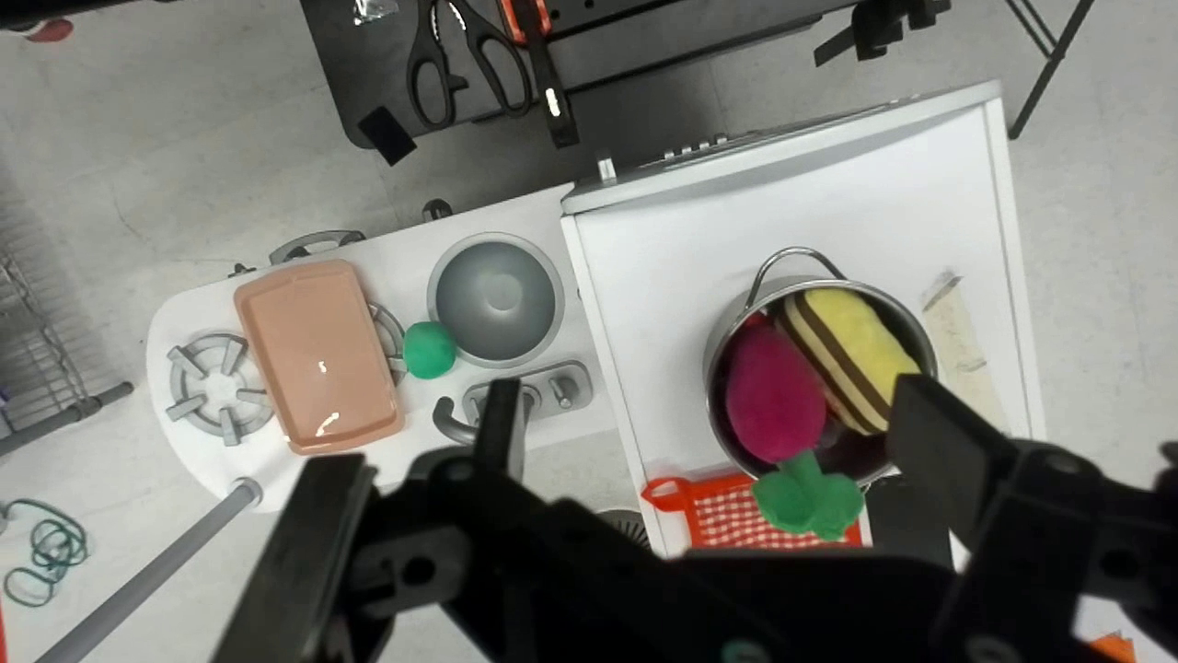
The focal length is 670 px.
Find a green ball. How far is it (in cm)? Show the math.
Position in the image: (430, 350)
Edges: (429, 321), (429, 379)
Size in the image = 379 − 321 = 58 px
Actual size ≈ 6.7 cm
Depth = focal length × actual size / size in the image = 670 × 6.7 / 58 = 77.4 cm
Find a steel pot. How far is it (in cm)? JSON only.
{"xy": [714, 387], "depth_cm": 37.6}
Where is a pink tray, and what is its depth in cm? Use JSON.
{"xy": [321, 360], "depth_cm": 79.9}
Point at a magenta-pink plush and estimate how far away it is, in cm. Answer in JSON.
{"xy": [777, 396], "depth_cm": 33.8}
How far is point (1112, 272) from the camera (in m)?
1.17
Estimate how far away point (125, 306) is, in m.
1.30
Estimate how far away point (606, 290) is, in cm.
41.0
